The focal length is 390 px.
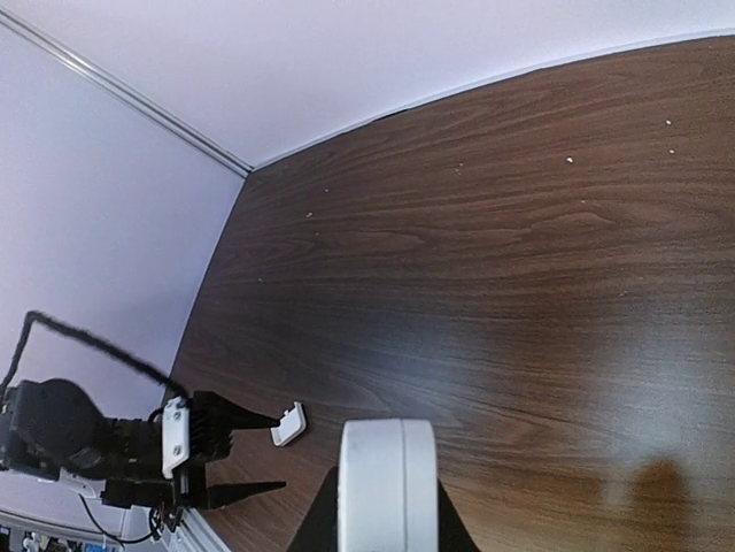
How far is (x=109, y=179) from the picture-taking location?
0.731 metres

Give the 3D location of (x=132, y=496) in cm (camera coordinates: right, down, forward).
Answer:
(-43.6, 40.3, 53.4)

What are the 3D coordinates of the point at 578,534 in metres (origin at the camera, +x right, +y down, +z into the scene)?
(0.148, 0.188, 0.211)

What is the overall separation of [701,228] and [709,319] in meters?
0.076

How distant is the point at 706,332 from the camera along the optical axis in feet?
0.684

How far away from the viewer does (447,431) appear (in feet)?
1.051

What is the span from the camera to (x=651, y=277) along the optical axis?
25.4 centimetres

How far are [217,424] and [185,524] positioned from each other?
479 mm

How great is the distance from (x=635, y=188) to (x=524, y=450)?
9.63 inches

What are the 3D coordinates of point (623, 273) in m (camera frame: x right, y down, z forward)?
(0.203, 0.000, 0.272)

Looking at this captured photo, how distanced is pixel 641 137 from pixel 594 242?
0.124 meters

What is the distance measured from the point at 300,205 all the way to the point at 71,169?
0.552 meters

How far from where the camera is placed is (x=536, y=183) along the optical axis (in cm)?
36.4

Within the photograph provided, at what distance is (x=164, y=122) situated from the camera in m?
0.807

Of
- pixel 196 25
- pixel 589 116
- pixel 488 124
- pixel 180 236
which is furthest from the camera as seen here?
pixel 180 236

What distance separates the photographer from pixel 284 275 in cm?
60.2

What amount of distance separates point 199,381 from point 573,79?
2.498 feet

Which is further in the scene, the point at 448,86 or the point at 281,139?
the point at 281,139

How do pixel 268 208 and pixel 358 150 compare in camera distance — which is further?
pixel 268 208

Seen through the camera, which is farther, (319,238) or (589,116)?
(319,238)

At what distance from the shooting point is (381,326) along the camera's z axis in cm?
42.3

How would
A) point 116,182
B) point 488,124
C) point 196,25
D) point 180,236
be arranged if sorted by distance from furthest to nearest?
1. point 180,236
2. point 116,182
3. point 196,25
4. point 488,124

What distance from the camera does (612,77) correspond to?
0.343 m
